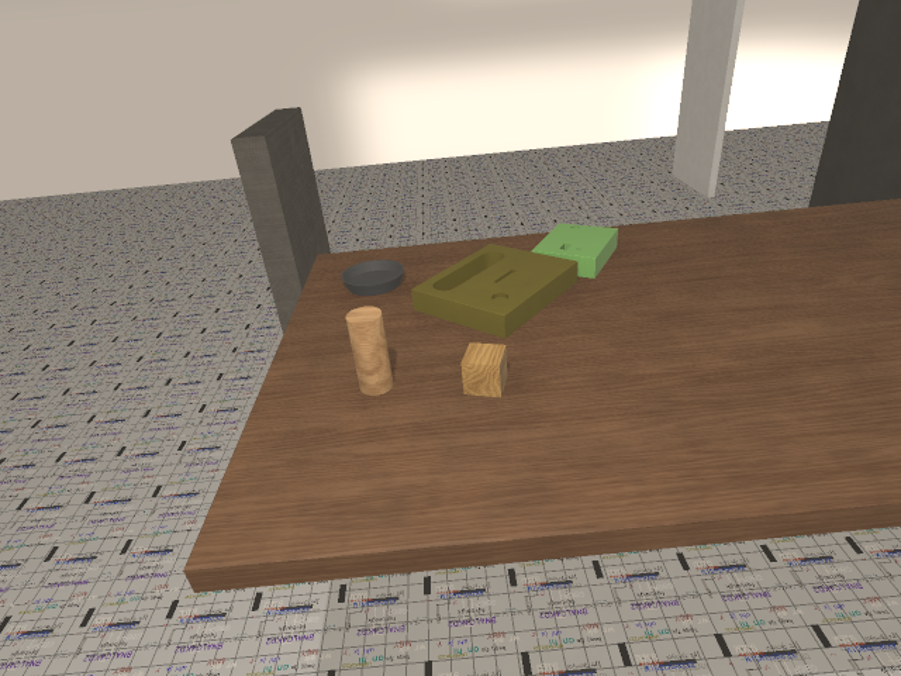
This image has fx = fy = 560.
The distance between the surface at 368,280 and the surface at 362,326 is 0.292 m.
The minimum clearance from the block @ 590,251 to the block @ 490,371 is 0.259 m.
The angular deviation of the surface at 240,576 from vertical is 0 deg.
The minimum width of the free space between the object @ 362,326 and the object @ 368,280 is 0.197 m.
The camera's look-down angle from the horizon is 30 deg.
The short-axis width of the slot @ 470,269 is 0.035 m.
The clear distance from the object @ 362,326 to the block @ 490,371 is 0.078 m.
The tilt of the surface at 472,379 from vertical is 0 deg.
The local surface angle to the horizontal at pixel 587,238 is 0 deg.
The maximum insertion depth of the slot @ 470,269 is 0.024 m.
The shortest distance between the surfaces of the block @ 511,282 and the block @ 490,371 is 0.074 m.
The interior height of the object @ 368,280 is 0.014 m.
